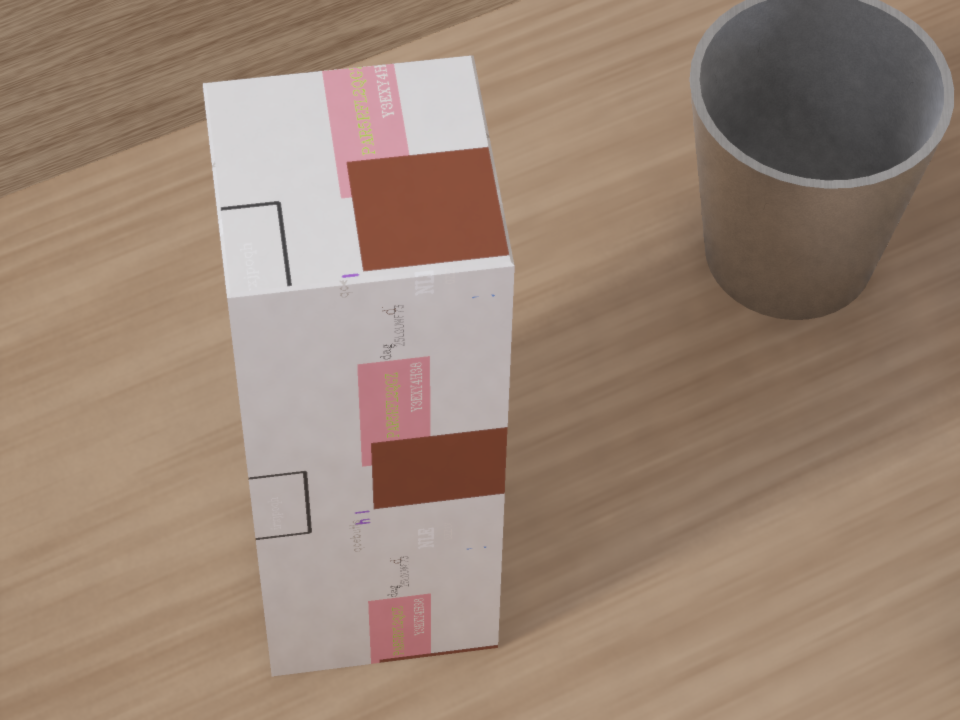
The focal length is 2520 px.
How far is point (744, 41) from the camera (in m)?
0.779
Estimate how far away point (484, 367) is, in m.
0.614
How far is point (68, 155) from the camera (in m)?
1.955
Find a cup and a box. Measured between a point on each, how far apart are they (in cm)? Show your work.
Cup: at (811, 123), depth ~ 81.2 cm
Box: at (368, 354), depth ~ 60.2 cm
Difference in the image plane ~ 15.3 cm
Depth difference = 81.2 - 60.2 = 21.0 cm
Total distance = sqrt(difference in the image plane**2 + depth difference**2) = sqrt(15.3**2 + 21.0**2) = 26.0 cm
